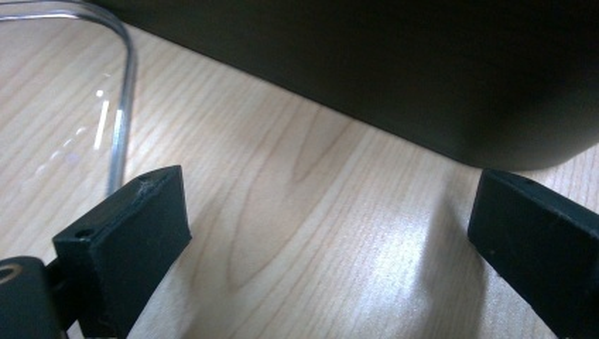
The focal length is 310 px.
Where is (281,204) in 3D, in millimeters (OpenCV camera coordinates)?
(-6, 11, 102)

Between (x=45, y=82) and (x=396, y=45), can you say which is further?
(x=45, y=82)

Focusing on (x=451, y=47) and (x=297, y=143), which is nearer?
(x=451, y=47)

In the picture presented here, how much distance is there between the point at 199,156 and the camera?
109 millimetres

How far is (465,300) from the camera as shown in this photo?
90 mm

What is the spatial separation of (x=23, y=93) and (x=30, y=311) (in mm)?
113

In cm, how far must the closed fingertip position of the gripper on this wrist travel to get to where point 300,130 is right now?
2.4

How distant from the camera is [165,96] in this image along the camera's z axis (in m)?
0.121

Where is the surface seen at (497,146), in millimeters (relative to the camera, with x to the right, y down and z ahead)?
(60, -7, 93)

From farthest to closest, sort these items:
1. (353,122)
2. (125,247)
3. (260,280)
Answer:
(353,122) → (260,280) → (125,247)

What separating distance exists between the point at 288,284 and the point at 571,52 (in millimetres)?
88

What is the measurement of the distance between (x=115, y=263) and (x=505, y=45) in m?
0.093

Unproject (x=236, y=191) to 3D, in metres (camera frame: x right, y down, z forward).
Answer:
(-0.021, 0.007, 0.104)

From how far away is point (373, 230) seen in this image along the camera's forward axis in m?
0.098

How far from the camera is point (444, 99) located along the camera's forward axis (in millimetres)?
87

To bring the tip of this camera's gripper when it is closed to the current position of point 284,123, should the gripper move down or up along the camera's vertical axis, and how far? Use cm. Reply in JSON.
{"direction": "up", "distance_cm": 2.5}

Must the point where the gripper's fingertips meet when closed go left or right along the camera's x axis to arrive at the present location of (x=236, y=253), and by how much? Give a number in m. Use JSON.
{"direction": "left", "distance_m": 0.029}

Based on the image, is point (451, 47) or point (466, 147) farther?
point (466, 147)

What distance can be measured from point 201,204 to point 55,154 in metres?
0.058

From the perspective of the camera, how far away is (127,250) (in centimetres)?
6.1

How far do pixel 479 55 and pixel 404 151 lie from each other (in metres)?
0.044

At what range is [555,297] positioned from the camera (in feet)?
0.212

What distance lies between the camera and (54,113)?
11.7 cm

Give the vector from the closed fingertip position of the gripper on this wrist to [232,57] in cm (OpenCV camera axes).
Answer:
(-3.6, -5.1, 0.6)

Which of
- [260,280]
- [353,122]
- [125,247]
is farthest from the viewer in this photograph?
[353,122]

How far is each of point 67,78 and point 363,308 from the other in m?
0.142

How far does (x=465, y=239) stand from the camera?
0.319 feet
